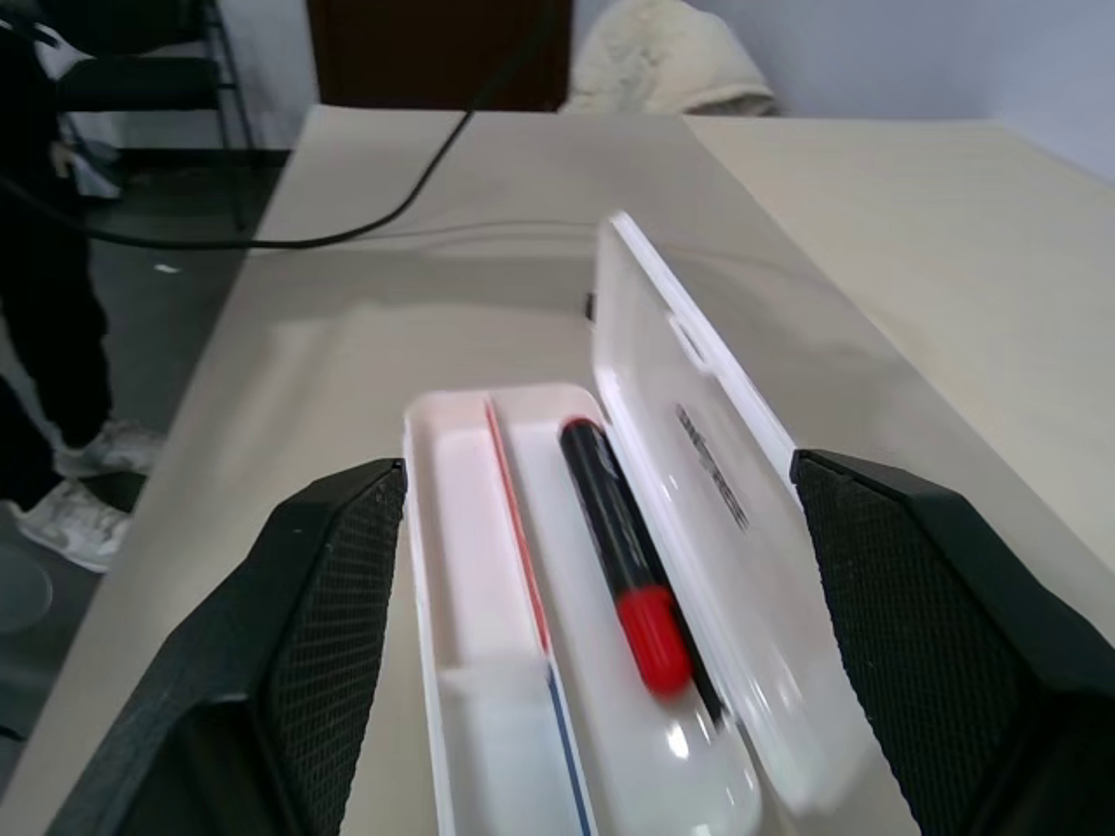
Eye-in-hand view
Any idea how wide the red marker at pixel column 626, row 549 is in mm?
19
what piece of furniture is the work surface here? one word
table
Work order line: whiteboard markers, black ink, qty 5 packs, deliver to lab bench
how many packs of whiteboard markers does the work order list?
5 packs
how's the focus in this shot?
a bit soft and blurry
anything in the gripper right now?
no, jaws open and empty
